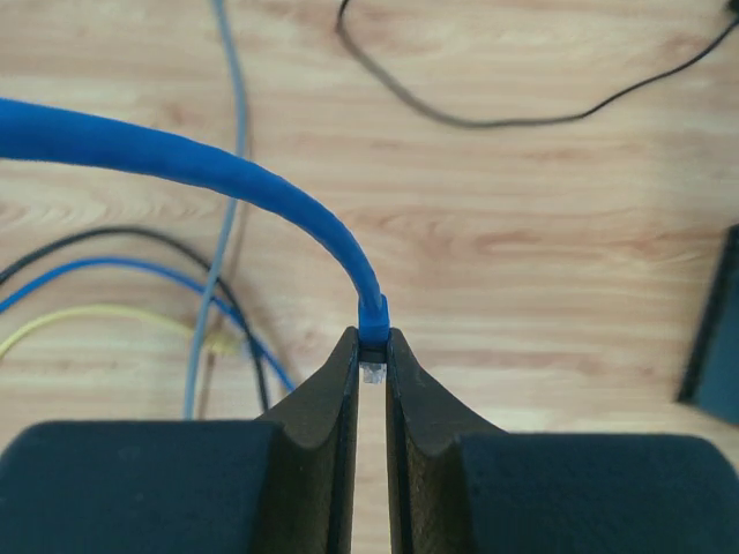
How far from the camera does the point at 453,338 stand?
0.360 meters

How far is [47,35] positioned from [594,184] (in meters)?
0.492

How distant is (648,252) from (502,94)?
0.183 meters

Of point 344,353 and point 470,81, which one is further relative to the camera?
point 470,81

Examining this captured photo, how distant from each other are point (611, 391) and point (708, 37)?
0.334 metres

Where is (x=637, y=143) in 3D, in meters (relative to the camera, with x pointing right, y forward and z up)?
(0.227, 0.389, 0.119)

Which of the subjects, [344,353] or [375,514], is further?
[375,514]

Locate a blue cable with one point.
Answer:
(232, 173)

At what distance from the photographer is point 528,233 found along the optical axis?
0.375m

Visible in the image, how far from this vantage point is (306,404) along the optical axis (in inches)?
3.36

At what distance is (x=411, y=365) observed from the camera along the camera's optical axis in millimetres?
111

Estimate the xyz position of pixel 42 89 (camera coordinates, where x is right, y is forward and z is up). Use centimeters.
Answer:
(-28.8, 38.3, 16.4)

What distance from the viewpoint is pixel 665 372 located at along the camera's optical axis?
361 millimetres

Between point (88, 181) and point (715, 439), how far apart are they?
55.2 centimetres

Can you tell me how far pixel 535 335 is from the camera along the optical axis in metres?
0.362

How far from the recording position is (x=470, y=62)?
1.298 feet

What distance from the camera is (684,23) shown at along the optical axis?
0.407 metres
